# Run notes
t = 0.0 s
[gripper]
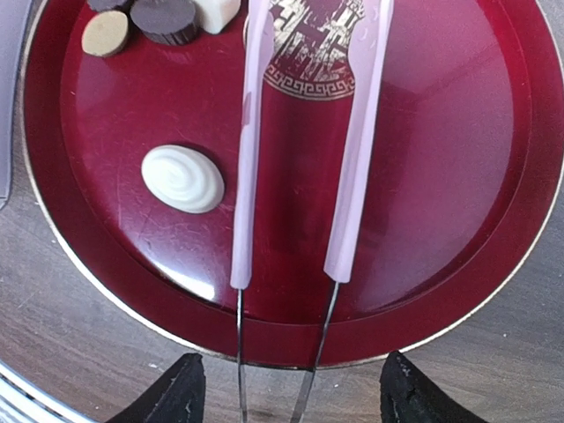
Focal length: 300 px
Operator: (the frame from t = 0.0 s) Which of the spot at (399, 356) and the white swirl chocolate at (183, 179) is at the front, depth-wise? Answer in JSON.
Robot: {"value": "spot at (399, 356)"}
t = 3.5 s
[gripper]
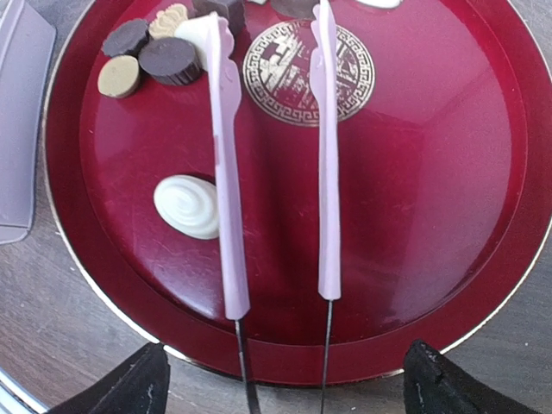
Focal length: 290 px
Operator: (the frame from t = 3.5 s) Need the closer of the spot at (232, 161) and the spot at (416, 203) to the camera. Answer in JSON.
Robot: {"value": "spot at (232, 161)"}
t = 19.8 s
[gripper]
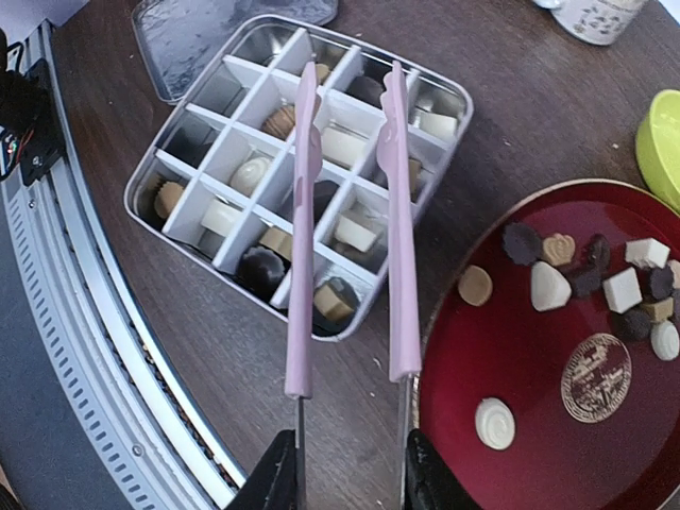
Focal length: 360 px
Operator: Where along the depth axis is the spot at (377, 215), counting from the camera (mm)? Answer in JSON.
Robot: {"value_mm": 236}
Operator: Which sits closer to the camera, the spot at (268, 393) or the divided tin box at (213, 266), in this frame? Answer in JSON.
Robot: {"value": "divided tin box at (213, 266)"}
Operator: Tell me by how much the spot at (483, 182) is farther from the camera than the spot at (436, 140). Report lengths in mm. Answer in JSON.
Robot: {"value_mm": 45}
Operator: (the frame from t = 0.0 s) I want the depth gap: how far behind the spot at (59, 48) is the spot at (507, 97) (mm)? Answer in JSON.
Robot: {"value_mm": 21}
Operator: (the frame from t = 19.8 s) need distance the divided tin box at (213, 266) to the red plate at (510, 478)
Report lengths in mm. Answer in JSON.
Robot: {"value_mm": 261}
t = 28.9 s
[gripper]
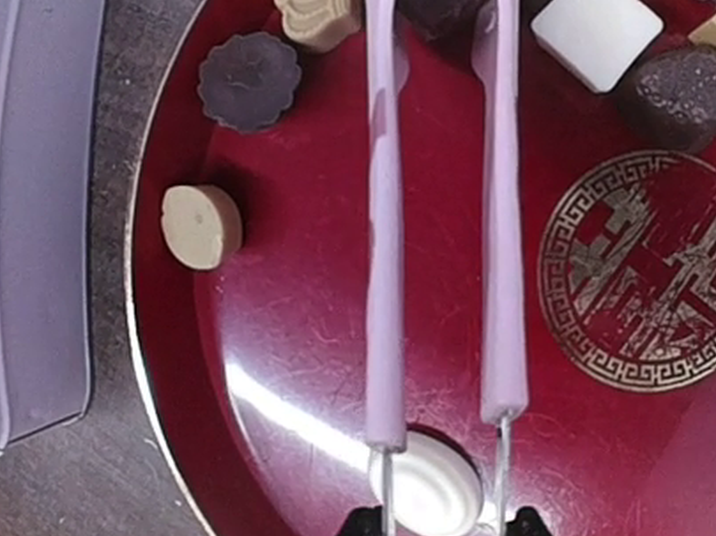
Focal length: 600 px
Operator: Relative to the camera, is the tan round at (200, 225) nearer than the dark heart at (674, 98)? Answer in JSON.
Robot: {"value": false}
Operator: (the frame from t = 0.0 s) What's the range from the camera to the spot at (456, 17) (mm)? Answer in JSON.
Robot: {"value_mm": 132}
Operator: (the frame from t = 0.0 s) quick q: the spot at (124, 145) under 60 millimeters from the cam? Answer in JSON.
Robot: {"value": false}
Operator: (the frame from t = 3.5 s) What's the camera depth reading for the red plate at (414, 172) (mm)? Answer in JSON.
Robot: {"value_mm": 135}
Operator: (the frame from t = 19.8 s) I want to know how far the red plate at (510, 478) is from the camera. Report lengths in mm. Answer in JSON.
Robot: {"value_mm": 215}
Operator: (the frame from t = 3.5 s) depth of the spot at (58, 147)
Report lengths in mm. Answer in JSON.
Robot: {"value_mm": 128}
